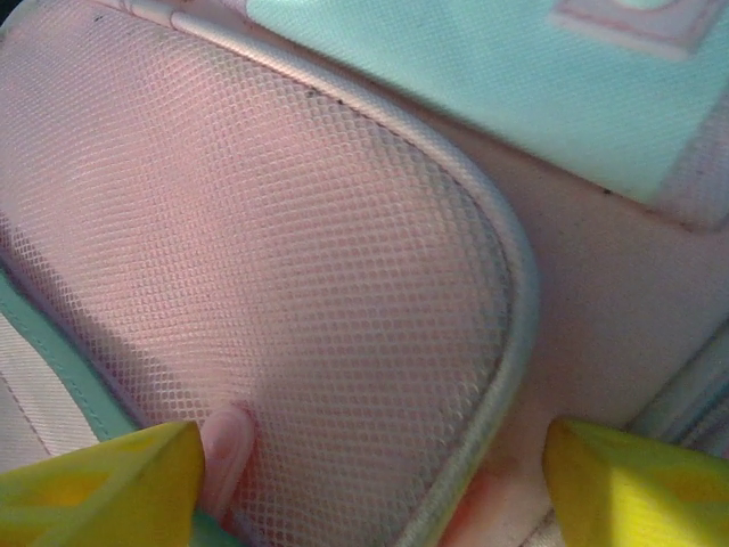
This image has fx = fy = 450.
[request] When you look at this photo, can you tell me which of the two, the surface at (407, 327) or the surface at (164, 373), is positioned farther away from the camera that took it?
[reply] the surface at (164, 373)
